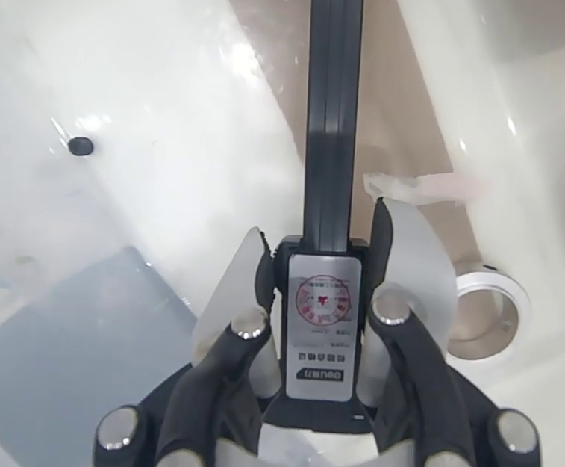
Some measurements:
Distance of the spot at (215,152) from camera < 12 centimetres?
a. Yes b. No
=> b
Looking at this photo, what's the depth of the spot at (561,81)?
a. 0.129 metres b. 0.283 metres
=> a
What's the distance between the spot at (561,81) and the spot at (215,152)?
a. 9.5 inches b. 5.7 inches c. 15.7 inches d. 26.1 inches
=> b
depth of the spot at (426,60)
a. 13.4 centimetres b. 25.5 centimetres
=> a
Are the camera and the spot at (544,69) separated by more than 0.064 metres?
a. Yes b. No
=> a
